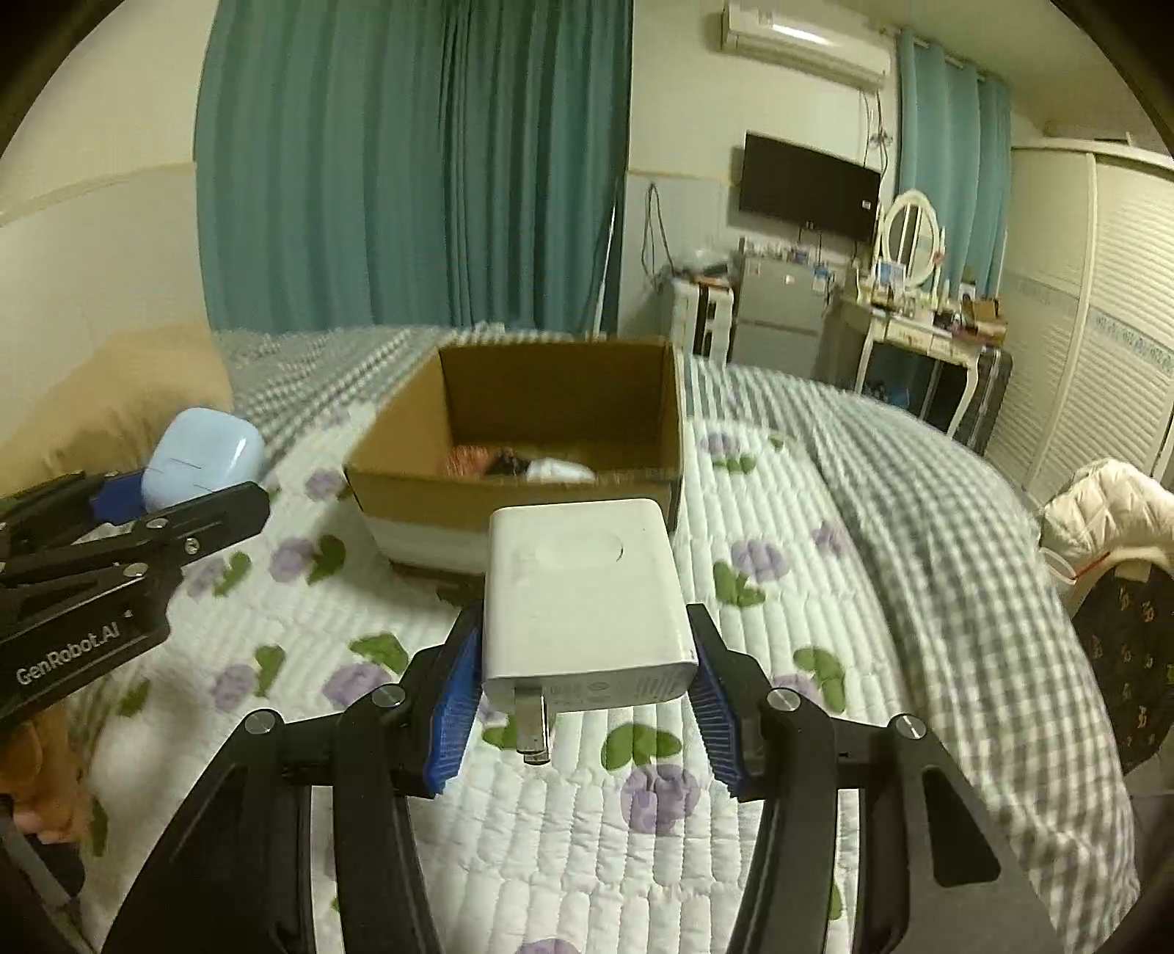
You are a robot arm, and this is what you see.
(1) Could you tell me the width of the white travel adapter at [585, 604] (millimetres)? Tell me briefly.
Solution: Close to 46 millimetres.
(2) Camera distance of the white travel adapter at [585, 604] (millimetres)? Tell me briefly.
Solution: 100 millimetres or so.
